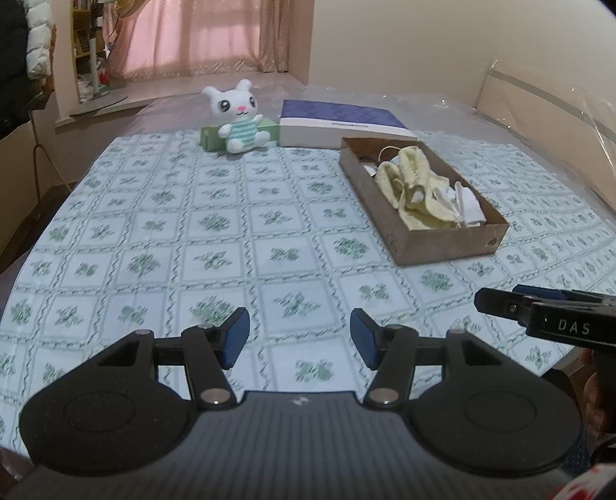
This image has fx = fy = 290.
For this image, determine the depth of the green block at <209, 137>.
63.6 cm

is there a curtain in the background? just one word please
yes

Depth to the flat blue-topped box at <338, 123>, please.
68.9 cm

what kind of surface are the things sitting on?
a white patterned cloth

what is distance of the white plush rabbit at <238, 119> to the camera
60.3 cm

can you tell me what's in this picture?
a black gripper reaches over a patterned cloth that has a white plush animal, a flat purple-and-white box and an open brown box with crumpled stuff inside.

